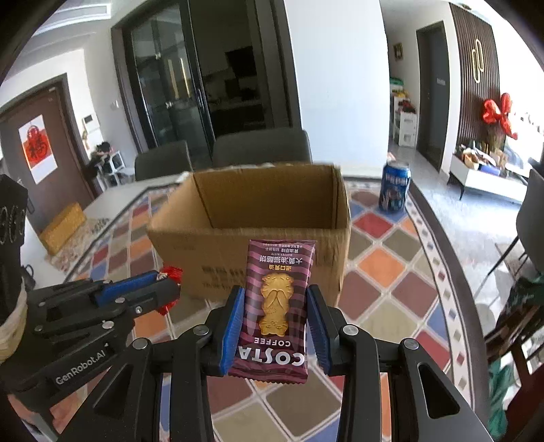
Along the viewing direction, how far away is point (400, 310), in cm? around 25 cm
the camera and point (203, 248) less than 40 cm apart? yep
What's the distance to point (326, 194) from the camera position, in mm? around 305 mm
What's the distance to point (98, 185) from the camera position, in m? around 1.64 m
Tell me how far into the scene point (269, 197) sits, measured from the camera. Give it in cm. around 33 cm
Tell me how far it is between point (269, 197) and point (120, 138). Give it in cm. around 214 cm
